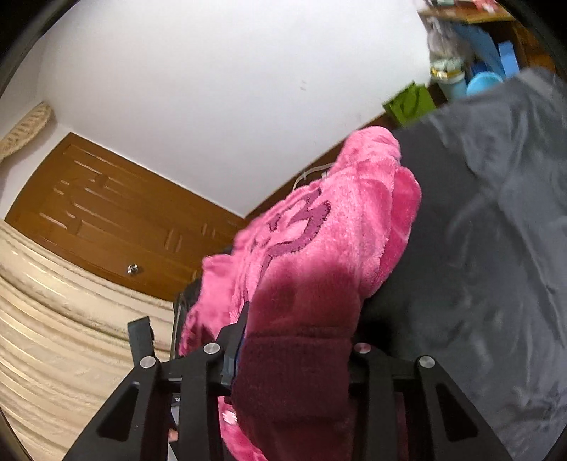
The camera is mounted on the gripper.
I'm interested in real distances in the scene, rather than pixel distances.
I want to know how far point (121, 217) is from point (101, 211). 15.4 centimeters
I want to know how far point (296, 158) is from point (282, 96). 45.4 centimeters
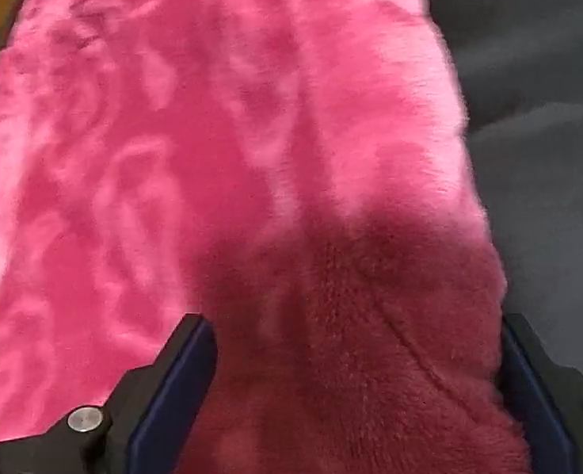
I want to know how far point (427, 349) is from point (508, 357). 1.8 centimeters
I want to know how far point (488, 367) is from point (540, 416). 1.9 centimeters
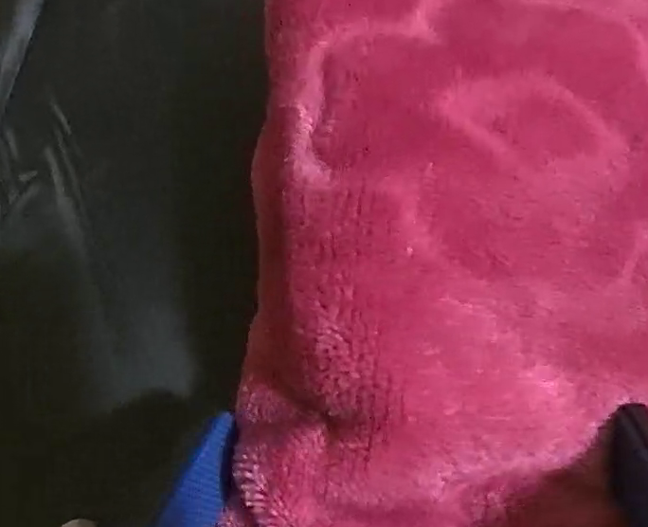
I want to know how far point (608, 309) is from point (502, 312). 2.2 centimeters
I want to know how far point (239, 146) is from point (412, 42). 7.2 centimeters
